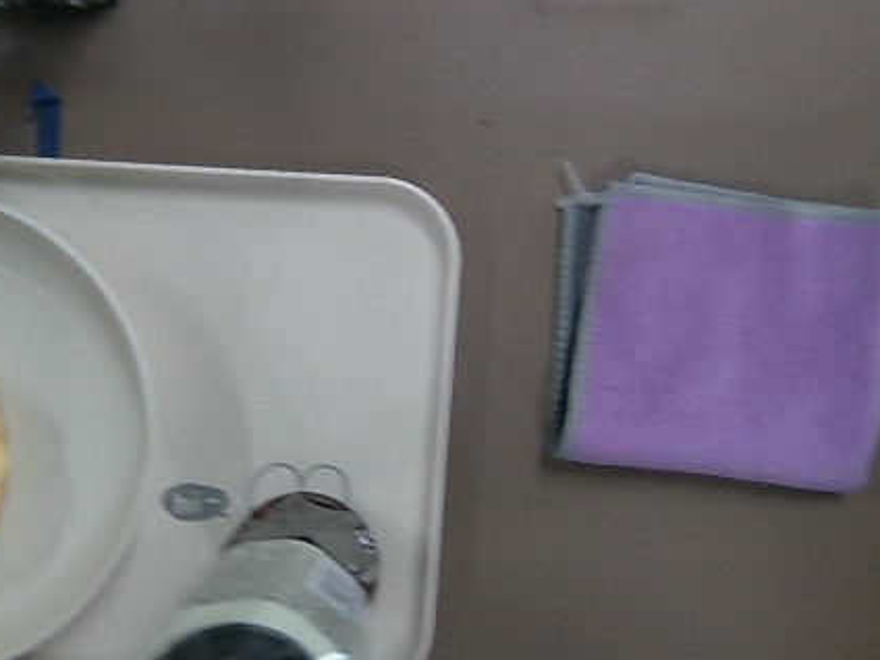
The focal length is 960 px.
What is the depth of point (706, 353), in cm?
39.3
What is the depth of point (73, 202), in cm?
40.5
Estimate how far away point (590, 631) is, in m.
0.409
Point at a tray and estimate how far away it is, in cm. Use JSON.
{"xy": [289, 299], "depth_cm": 40.6}
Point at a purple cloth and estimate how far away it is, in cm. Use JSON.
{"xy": [731, 345], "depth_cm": 39.4}
